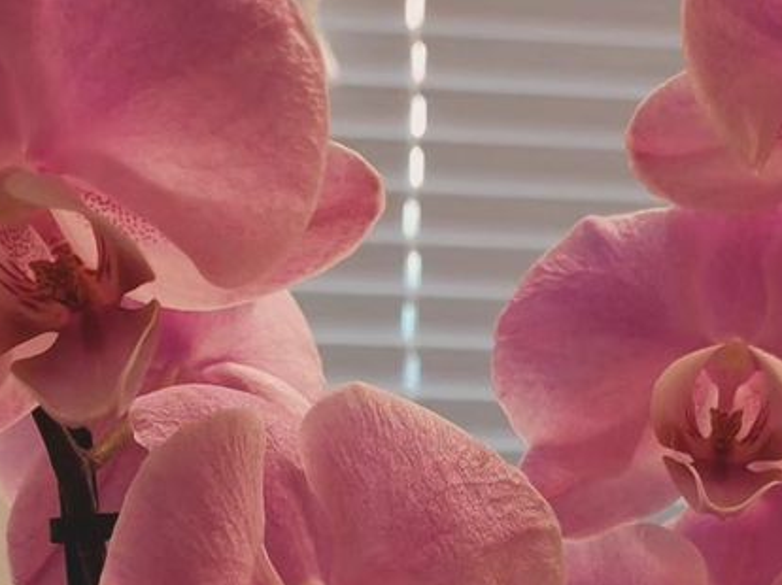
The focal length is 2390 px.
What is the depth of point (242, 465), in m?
0.339
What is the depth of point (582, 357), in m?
0.410
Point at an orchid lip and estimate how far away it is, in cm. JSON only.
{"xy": [730, 423], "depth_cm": 38.9}
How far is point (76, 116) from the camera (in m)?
0.354
